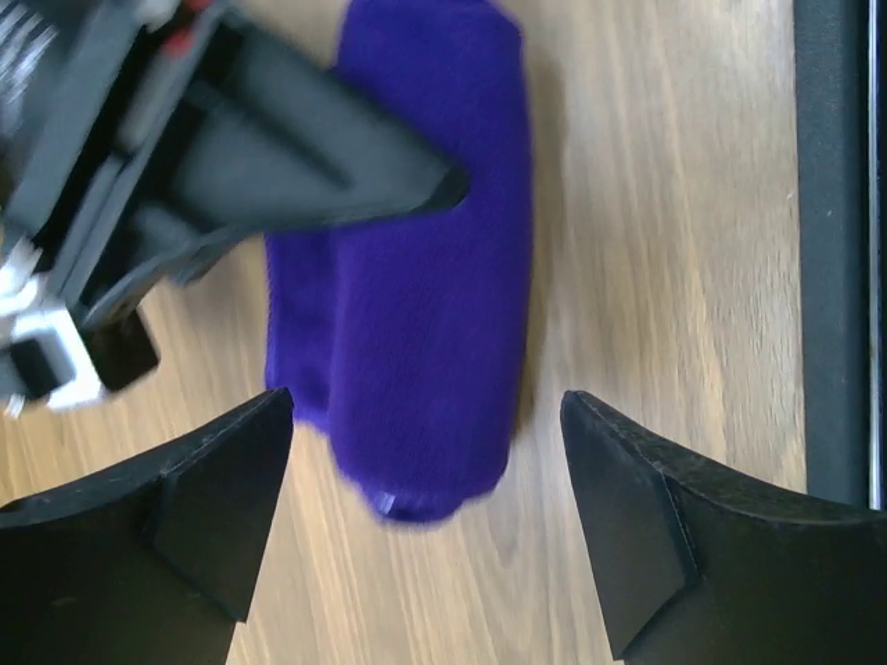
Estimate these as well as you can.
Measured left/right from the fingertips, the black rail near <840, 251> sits 12.4 cm to the right.
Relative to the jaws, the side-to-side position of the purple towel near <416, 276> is 0.4 cm to the left.
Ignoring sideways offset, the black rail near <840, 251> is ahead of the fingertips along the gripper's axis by 4.0 cm.
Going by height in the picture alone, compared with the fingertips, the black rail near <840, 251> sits higher.
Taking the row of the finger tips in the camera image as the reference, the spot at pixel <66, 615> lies below it.
